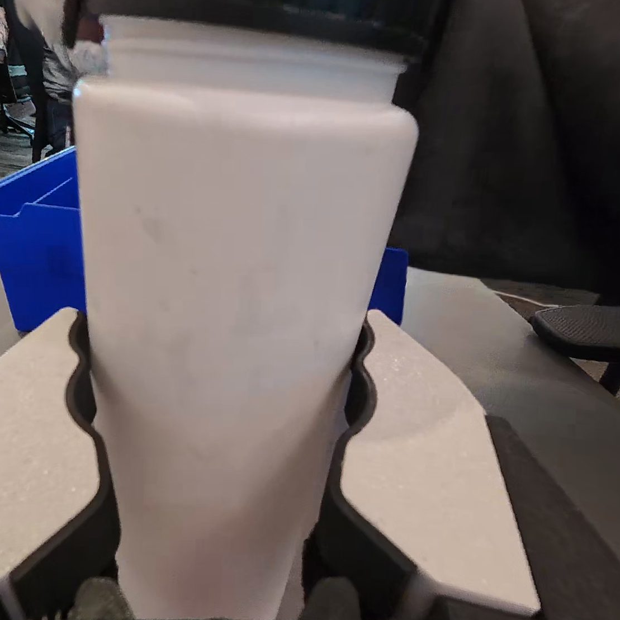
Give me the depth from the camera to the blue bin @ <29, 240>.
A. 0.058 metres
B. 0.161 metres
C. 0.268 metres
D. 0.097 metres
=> C. 0.268 metres
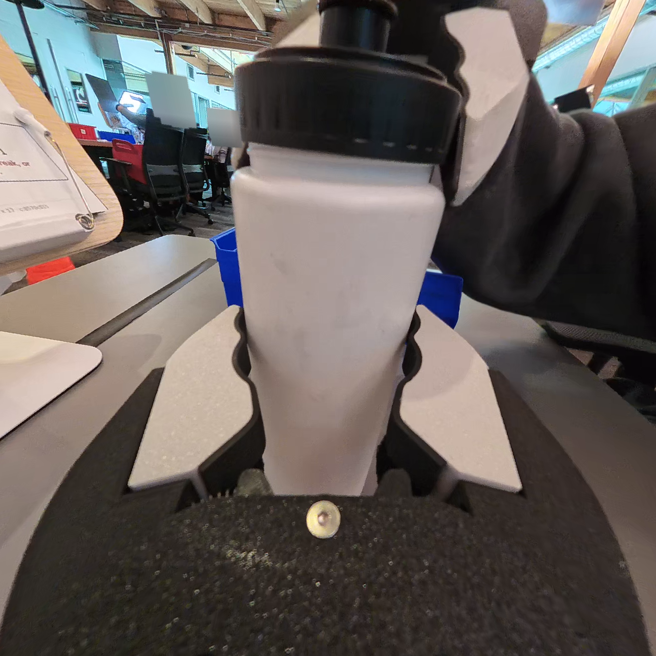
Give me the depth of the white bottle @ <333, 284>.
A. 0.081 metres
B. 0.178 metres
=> A. 0.081 metres
